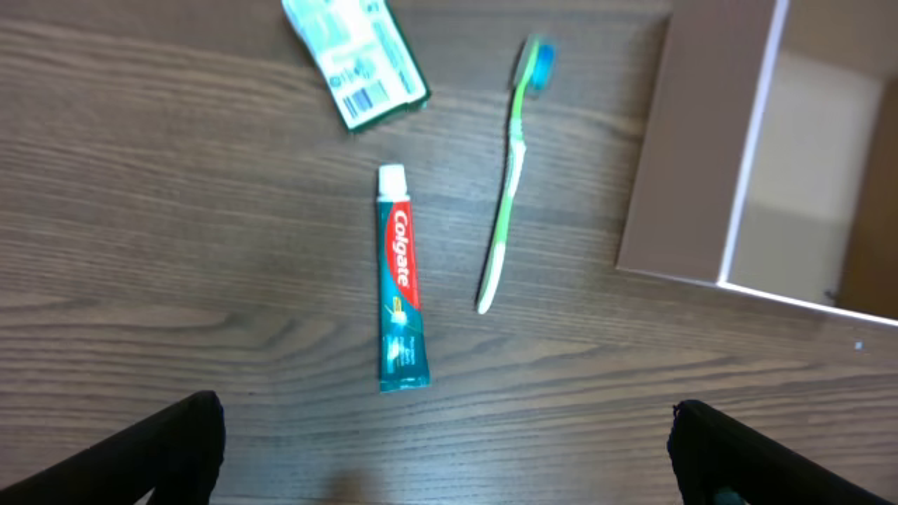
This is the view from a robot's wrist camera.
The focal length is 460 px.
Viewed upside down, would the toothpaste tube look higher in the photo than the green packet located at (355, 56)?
yes
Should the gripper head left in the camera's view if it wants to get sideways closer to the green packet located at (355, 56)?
yes
